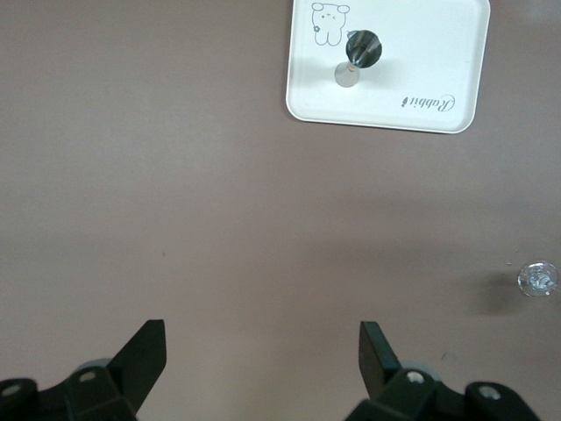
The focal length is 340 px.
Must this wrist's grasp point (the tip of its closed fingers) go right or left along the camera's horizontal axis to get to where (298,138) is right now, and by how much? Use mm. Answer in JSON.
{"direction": "right", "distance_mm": 35}

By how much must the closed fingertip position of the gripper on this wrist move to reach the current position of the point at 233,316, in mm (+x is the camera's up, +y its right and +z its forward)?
(-119, -78, 441)

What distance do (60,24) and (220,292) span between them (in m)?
0.504

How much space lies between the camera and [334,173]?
571 millimetres

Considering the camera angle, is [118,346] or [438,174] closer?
[438,174]

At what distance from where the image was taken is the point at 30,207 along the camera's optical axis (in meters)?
0.575

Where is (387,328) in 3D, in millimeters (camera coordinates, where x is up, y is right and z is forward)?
(-206, 188, 610)

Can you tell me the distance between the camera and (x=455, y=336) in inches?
24.14

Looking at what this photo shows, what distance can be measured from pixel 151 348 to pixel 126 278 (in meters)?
0.512

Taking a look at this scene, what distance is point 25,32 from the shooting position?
535mm

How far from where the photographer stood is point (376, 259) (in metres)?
0.592

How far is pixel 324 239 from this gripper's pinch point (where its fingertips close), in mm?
431

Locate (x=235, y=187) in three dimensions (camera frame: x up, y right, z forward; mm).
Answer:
(45, -81, 573)

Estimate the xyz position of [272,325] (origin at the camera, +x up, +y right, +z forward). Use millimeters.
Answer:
(-200, -20, 608)

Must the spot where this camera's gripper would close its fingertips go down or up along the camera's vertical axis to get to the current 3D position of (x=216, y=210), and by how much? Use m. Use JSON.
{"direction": "up", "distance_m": 0.069}

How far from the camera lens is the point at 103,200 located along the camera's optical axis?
1.886ft

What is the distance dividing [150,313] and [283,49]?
505 mm

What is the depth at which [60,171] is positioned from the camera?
567mm

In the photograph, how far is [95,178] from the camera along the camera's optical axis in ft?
1.867

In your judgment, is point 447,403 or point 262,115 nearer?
point 447,403

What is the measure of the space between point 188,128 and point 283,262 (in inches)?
10.90

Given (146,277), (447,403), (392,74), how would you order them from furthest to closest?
(146,277) → (392,74) → (447,403)

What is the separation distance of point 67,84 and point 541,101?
0.777 meters

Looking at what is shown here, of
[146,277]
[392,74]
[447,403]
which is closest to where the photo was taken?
[447,403]

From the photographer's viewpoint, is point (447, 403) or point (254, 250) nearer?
point (447, 403)

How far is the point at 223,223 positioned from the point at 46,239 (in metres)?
0.311

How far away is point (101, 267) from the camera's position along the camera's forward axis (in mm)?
592
